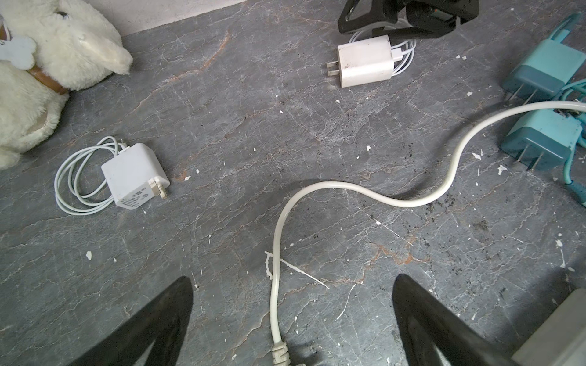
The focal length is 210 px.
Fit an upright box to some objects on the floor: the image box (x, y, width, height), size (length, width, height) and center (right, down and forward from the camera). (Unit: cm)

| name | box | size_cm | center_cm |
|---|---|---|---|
| white power adapter | [54, 136, 116, 80] | [17.3, 8.6, 3.0] | [-22.8, -1.2, 24.5] |

